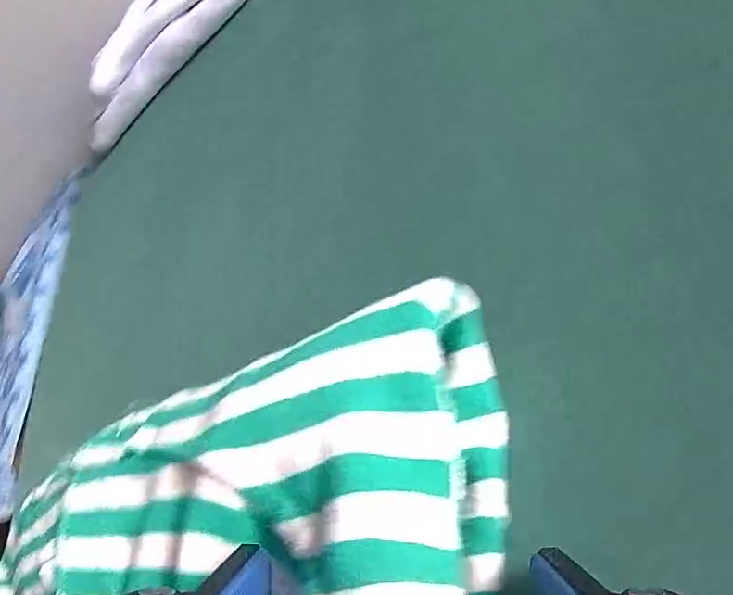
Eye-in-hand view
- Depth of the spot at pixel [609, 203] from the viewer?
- 18.1 cm
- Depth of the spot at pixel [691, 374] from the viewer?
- 14.5 cm
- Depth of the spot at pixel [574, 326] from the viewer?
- 17.5 cm
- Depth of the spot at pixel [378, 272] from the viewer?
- 24.4 cm
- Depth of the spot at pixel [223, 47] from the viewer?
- 47.6 cm
